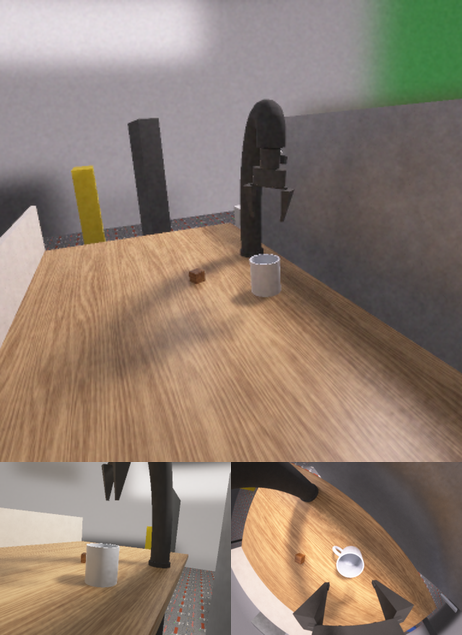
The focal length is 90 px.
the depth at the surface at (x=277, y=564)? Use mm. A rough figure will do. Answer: The surface at (x=277, y=564) sits about 423 mm away.
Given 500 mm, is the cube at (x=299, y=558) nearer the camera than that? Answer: Yes.
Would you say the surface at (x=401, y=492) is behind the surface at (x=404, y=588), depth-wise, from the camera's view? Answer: No.
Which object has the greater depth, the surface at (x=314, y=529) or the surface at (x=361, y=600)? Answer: The surface at (x=361, y=600) is deeper.
